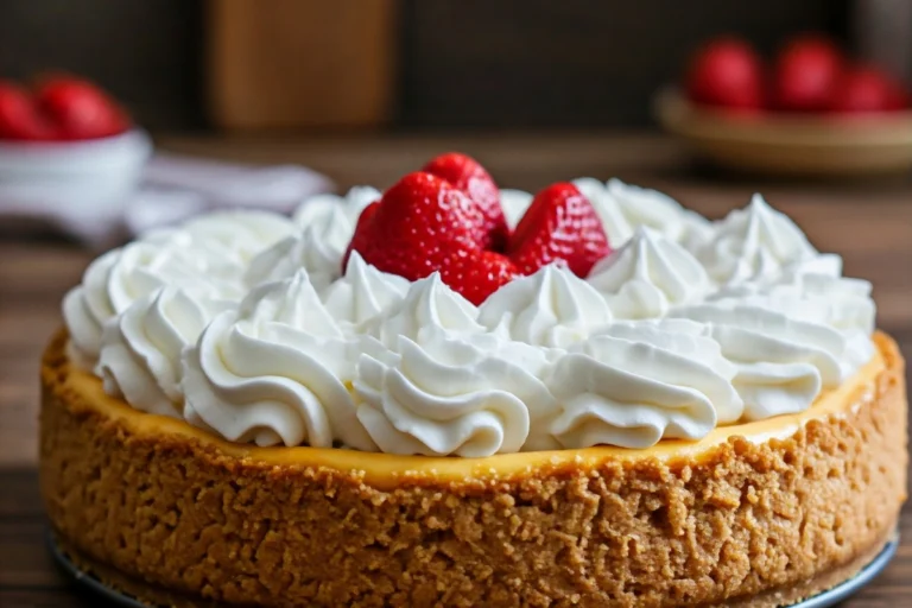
<question>Could you tell me the width of the red strawberry @ x=417, y=227? In cm, please. Use a full sentence.</question>
<answer>Side to side, the width of the red strawberry @ x=417, y=227 is about 3.5 cm.</answer>
<question>Longest side of the yellow cheesecake layer @ x=492, y=464 — how long? In cm, please. Use a full sentence.</question>
<answer>A ruler laid along the yellow cheesecake layer @ x=492, y=464 would read about 18.8 cm.</answer>
<question>Between the whipped cream swirl @ x=451, y=394 and the yellow cheesecake layer @ x=492, y=464, how far is it? In cm, please. Use a full sentence.</question>
<answer>distance from the yellow cheesecake layer @ x=492, y=464 to the whipped cream swirl @ x=451, y=394 is roughly 2.1 cm</answer>
<question>Compute the real length of the whipped cream swirl @ x=451, y=394. In cm, please. Use a full sentence.</question>
<answer>The span of the whipped cream swirl @ x=451, y=394 along its longest direction is 4.4 cm.</answer>
